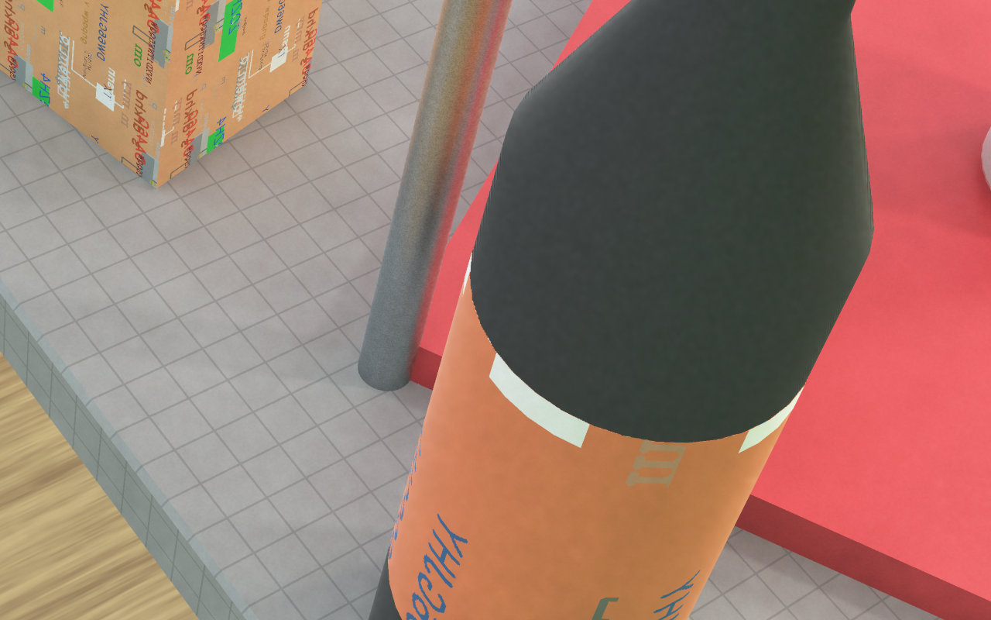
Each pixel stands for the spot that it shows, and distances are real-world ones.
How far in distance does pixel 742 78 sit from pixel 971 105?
0.36 metres

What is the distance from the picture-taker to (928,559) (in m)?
0.59

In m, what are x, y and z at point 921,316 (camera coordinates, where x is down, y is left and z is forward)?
(0.002, -0.131, 0.646)

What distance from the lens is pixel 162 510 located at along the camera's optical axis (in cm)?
57.1

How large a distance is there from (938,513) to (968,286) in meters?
0.09

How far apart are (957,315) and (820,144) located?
0.28 metres

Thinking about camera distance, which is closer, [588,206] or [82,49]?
[588,206]

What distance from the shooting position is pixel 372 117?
2.223ft

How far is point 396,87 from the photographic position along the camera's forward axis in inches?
27.10

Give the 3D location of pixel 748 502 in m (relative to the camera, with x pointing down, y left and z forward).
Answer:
(0.054, -0.071, 0.592)

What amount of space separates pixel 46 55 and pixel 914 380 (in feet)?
0.92

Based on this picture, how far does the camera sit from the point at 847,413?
24.23 inches

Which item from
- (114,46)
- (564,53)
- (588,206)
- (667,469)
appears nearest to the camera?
(588,206)

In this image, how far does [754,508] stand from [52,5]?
25.2cm

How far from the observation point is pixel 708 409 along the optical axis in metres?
0.41

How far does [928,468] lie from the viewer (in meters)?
0.61

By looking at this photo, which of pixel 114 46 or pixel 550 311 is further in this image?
pixel 114 46

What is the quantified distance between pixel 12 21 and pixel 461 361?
0.841 ft

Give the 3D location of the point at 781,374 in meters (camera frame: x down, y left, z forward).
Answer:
(0.013, -0.057, 0.417)

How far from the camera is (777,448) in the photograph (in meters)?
0.60

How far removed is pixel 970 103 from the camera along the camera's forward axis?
0.71 m

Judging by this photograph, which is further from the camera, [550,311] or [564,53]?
[564,53]

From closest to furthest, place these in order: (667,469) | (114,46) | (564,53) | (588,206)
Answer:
1. (588,206)
2. (667,469)
3. (114,46)
4. (564,53)
